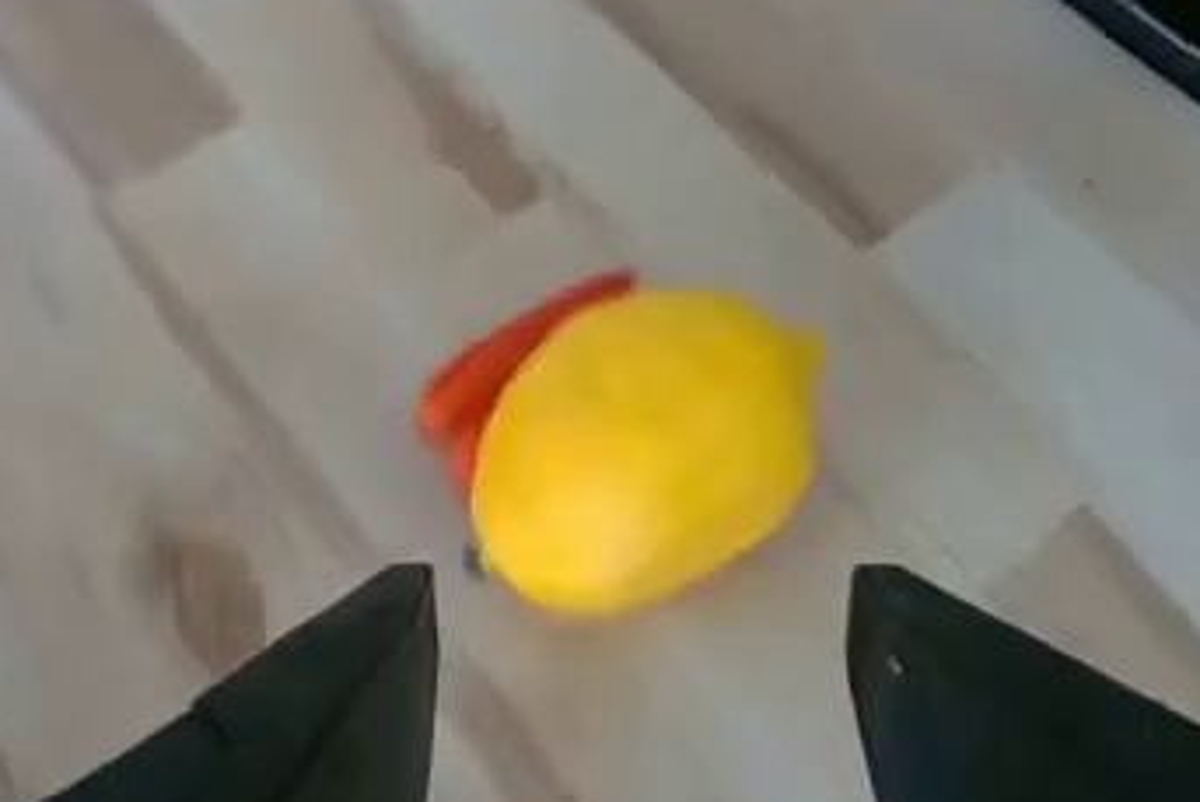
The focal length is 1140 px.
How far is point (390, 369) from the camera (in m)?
0.240
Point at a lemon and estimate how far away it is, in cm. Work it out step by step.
Location: (645, 446)
Edge pixels: (474, 455), (816, 455)
Apparent size = 816 - 474 = 342 px
Physical size: about 5.9 cm
Distance from the camera = focal length * physical size / apparent size = 1140 * 5.9 / 342 = 19.7 cm
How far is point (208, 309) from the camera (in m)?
0.248
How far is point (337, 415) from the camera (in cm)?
23.6
